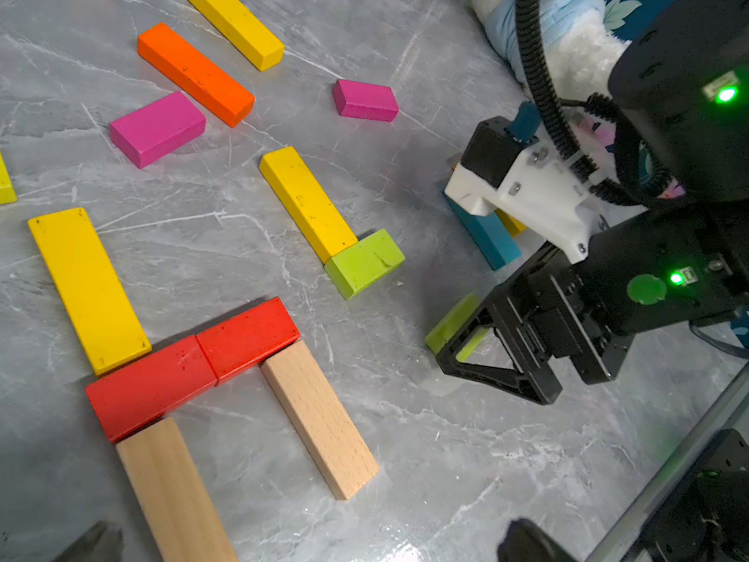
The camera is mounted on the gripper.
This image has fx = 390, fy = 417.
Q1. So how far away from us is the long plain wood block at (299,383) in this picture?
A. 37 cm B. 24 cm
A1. B. 24 cm

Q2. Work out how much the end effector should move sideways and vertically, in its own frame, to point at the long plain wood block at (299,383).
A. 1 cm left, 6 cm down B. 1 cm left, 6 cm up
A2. A. 1 cm left, 6 cm down

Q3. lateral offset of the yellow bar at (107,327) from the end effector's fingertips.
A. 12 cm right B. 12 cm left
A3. B. 12 cm left

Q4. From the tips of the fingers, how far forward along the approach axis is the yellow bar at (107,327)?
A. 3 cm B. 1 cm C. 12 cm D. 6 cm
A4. C. 12 cm

